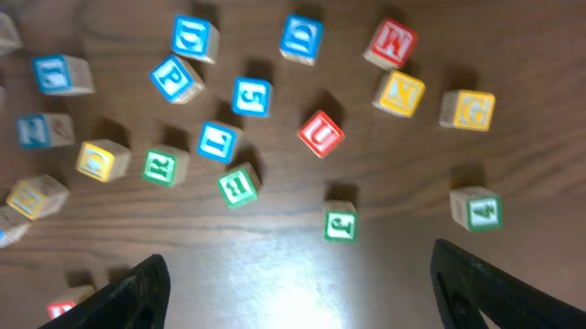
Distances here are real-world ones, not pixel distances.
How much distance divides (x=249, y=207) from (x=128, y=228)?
135 millimetres

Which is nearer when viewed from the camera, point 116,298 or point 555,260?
point 116,298

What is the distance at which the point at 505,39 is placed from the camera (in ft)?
0.89

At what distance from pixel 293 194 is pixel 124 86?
20.1 centimetres

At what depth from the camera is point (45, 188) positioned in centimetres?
29.5

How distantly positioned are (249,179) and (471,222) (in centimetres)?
20.6

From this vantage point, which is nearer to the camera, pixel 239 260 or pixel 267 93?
pixel 267 93

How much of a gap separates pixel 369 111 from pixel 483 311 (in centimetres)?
24.1

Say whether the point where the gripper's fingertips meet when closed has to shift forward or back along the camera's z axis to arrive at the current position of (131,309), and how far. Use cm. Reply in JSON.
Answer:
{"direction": "back", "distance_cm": 2.7}

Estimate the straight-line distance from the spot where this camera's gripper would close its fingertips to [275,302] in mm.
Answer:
260

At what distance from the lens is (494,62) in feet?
0.90

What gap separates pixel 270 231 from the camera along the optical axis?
1.024 feet

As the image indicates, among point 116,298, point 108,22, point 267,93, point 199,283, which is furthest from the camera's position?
point 199,283

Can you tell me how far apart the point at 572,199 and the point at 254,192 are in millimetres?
312

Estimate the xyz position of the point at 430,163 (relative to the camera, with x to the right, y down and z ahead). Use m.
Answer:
(0.139, 0.000, 0.292)

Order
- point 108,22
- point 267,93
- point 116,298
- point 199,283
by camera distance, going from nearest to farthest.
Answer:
point 116,298 < point 267,93 < point 108,22 < point 199,283

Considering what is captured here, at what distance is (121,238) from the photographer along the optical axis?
32.2 cm

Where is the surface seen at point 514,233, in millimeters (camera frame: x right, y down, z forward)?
(228, 72, 299)

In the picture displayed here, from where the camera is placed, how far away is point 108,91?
0.30 metres

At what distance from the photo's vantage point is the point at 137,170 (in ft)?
1.01

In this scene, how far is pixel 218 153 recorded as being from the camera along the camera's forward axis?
270 millimetres

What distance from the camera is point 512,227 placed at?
29.8 cm

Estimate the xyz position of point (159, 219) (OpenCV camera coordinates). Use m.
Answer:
(-0.139, 0.061, 0.316)

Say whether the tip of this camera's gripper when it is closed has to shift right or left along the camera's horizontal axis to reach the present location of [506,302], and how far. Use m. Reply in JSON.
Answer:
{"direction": "right", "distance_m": 0.044}

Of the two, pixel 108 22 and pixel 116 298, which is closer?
pixel 116 298

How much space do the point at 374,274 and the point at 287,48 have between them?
0.795 ft

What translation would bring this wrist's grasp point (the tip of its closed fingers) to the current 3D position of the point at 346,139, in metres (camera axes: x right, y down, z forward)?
(0.056, -0.058, 0.197)
